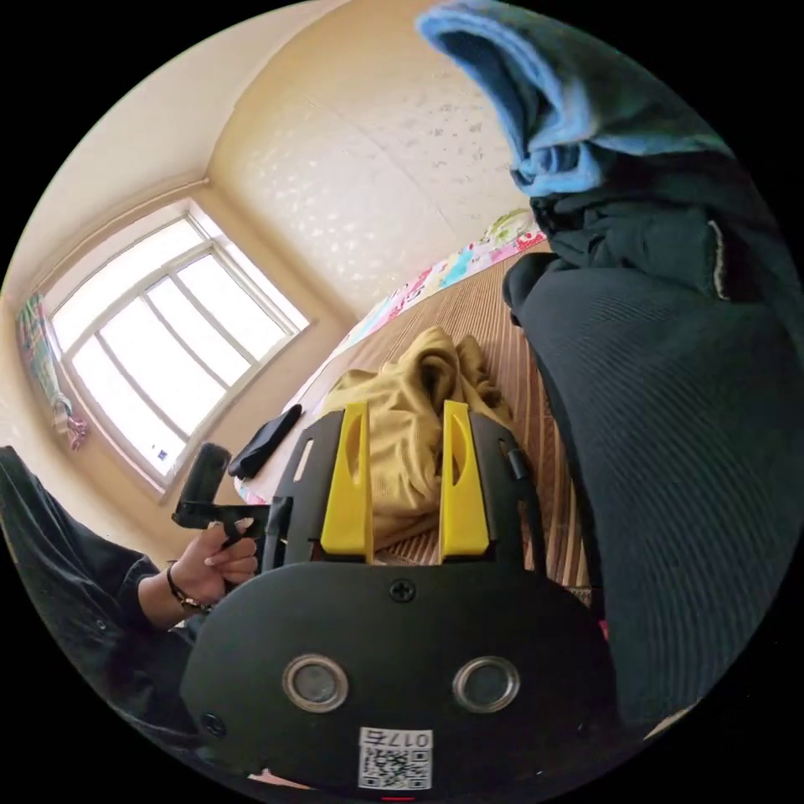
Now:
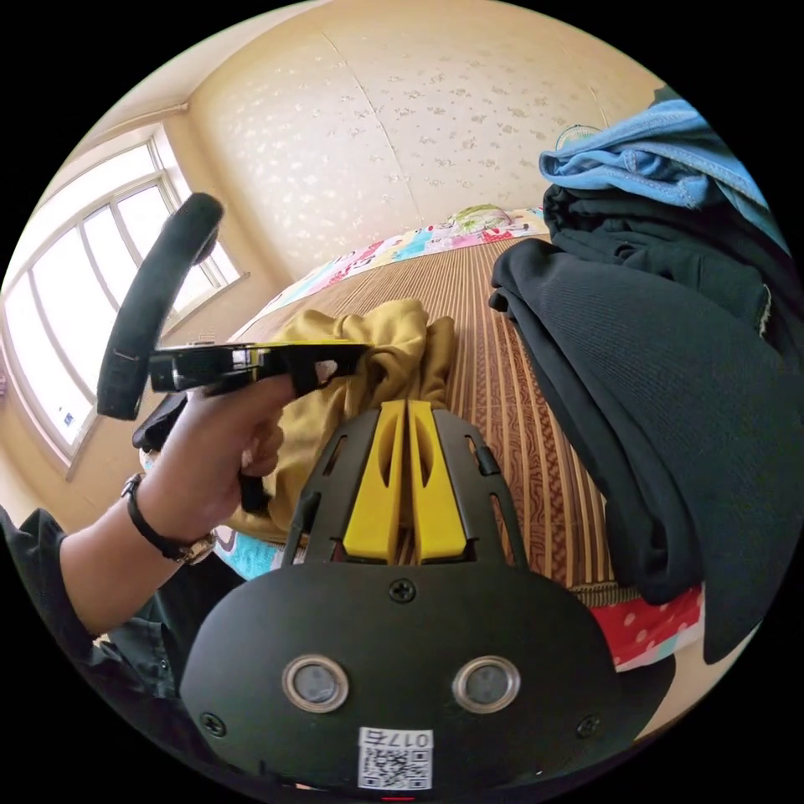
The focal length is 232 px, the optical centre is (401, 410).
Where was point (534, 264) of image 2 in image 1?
[526, 282]
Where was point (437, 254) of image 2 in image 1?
[477, 273]
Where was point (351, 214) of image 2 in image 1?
[396, 250]
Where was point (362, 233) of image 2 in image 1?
[410, 265]
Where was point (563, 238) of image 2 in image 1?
[555, 243]
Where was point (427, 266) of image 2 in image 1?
[468, 289]
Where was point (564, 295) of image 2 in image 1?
[536, 311]
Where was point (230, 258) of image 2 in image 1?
[297, 308]
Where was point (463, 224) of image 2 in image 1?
[497, 235]
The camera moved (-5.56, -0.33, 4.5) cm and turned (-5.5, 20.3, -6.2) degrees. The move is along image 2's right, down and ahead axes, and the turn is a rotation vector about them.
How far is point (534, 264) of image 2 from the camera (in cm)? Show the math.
In image 1: (526, 282)
Lens distortion: too large to triangulate
Depth ≈ 16.7 cm
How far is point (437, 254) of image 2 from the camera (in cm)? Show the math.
In image 1: (477, 273)
Lens distortion: too large to triangulate
Depth ≈ 63.7 cm
